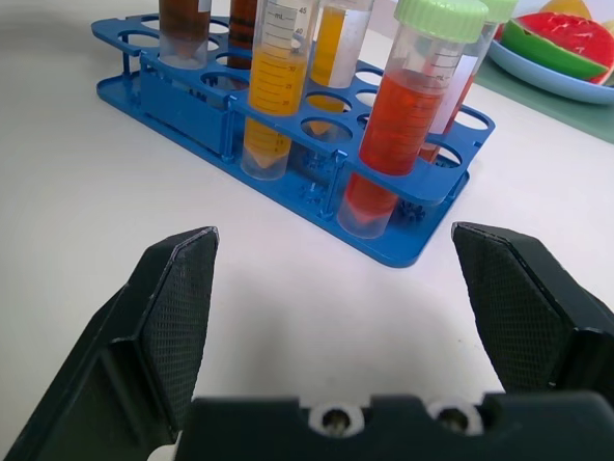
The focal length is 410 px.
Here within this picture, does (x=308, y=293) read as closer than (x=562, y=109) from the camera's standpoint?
Yes

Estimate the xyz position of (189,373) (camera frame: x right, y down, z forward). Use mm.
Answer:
(-23, 27, 78)

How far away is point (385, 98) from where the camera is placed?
0.569 feet

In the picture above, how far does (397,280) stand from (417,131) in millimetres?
74

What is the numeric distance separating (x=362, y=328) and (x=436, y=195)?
0.223ft

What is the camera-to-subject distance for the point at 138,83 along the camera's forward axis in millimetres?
286

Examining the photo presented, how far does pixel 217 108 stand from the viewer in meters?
0.222

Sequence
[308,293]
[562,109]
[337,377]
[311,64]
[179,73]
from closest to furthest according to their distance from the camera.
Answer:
[337,377] → [308,293] → [179,73] → [311,64] → [562,109]

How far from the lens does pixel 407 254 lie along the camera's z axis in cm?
21.5

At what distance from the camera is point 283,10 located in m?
0.181

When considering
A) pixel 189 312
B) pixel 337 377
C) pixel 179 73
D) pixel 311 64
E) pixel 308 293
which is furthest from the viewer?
pixel 311 64

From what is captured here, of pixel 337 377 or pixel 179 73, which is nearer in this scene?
pixel 337 377

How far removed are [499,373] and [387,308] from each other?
4.21 inches

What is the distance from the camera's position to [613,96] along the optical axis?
0.439 metres

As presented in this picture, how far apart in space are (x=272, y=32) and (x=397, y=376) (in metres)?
0.160

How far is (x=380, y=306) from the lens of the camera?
190mm

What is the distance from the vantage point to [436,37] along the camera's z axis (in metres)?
0.149

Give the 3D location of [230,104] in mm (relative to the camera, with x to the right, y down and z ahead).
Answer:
(-40, -67, 217)

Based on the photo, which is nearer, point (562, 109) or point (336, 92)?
point (336, 92)

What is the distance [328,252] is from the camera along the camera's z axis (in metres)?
0.211

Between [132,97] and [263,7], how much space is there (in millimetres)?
130

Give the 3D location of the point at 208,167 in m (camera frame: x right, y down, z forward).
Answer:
(-0.058, -0.037, 0.242)

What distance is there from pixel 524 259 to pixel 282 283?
4.94 inches
